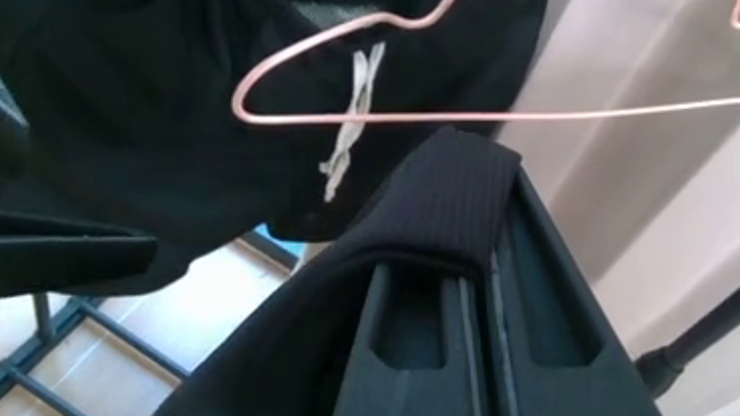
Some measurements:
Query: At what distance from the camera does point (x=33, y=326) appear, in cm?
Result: 121.2 centimetres or so.
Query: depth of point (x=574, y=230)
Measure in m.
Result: Roughly 0.813 metres from the viewpoint.
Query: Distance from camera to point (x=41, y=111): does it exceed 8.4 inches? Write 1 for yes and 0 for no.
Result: 1
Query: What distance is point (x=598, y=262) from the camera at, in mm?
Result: 825 millimetres or so.
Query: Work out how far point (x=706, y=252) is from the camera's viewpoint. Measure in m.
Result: Roughly 0.724 metres from the viewpoint.
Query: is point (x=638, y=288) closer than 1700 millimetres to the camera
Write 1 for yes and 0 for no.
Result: 1
